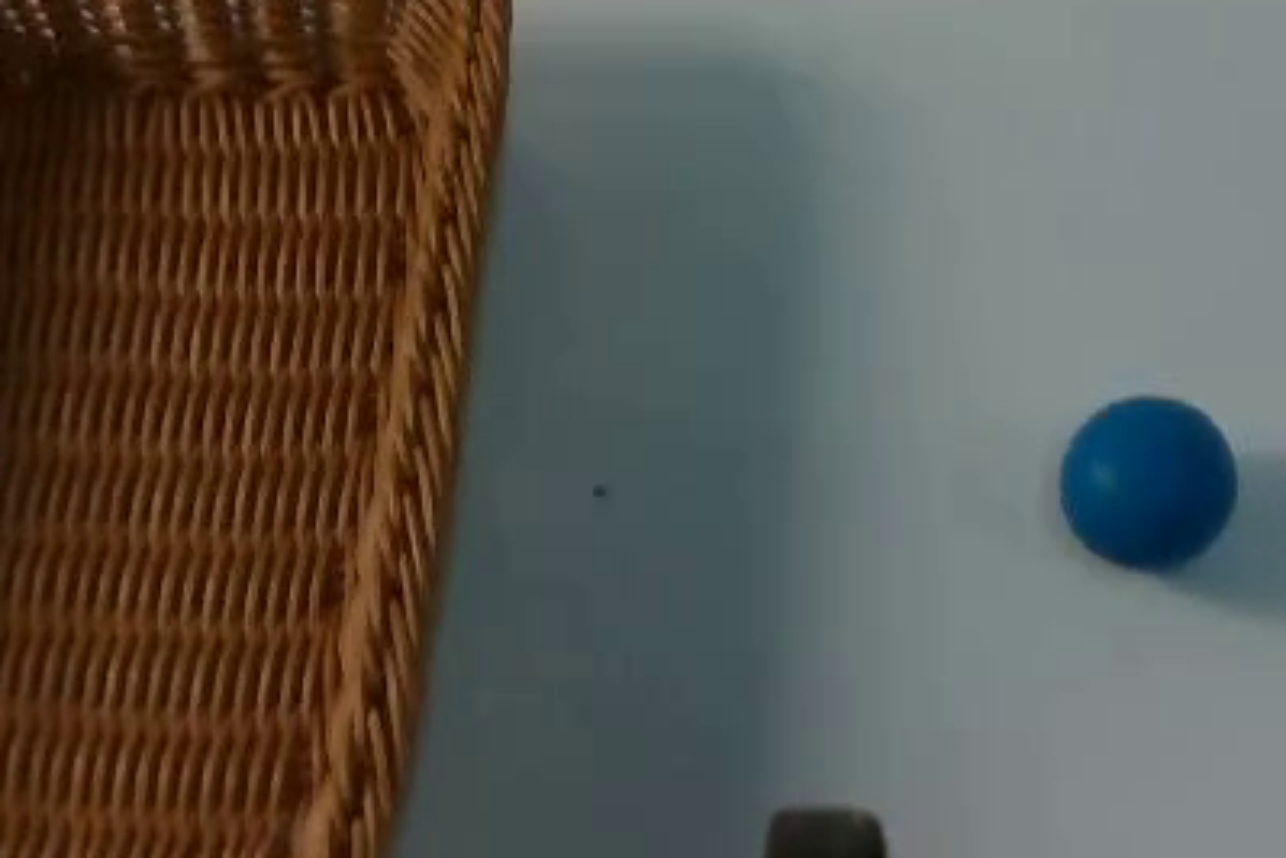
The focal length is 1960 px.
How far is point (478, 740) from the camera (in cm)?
50.2
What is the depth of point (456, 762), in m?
0.500
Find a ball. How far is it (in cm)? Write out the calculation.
Pixel: (1152, 478)
Opposite edges: (1058, 485), (1239, 485)
Apparent size = 1239 − 1058 = 181 px
True size ≈ 4.4 cm
Distance = focal length × true size / apparent size = 1960 × 4.4 / 181 = 47.6 cm
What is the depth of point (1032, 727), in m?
0.492
